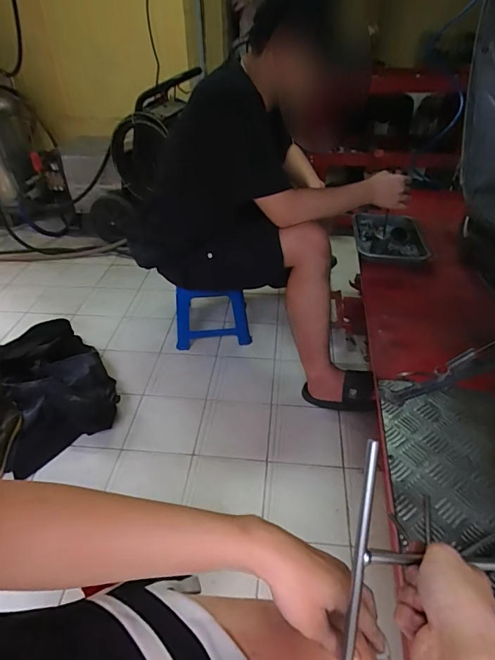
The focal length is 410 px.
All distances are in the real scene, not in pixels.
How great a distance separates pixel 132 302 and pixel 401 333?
1.103m

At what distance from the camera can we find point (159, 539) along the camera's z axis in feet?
1.111

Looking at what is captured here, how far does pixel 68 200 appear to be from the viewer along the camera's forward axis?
81.24 inches

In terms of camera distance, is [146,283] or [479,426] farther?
[146,283]

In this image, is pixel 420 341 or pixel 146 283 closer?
pixel 420 341

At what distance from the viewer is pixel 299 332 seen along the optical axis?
1.143 meters

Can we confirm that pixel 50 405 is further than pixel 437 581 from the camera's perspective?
Yes

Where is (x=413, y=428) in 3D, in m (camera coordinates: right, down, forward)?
(0.311, 0.185, 0.771)

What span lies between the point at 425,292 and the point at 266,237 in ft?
1.471

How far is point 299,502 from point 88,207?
1.705m

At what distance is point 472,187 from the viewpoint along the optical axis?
2.797 feet

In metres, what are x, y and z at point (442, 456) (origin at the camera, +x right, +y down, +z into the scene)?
(0.343, 0.222, 0.724)

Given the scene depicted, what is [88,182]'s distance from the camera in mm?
2069

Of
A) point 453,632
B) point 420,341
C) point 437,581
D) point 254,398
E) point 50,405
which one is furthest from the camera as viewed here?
point 254,398

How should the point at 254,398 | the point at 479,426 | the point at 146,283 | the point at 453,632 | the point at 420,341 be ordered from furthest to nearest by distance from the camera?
1. the point at 146,283
2. the point at 254,398
3. the point at 420,341
4. the point at 479,426
5. the point at 453,632

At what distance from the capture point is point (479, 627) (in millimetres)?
246

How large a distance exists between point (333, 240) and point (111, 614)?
78.86 inches

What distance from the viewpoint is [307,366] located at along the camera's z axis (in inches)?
48.05

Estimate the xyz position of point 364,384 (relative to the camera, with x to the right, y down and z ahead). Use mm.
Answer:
(330, 153, 1158)

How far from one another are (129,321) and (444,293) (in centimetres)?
112.0

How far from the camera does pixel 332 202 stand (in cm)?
109.2

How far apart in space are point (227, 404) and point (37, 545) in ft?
3.225

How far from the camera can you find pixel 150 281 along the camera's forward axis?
1.745 meters
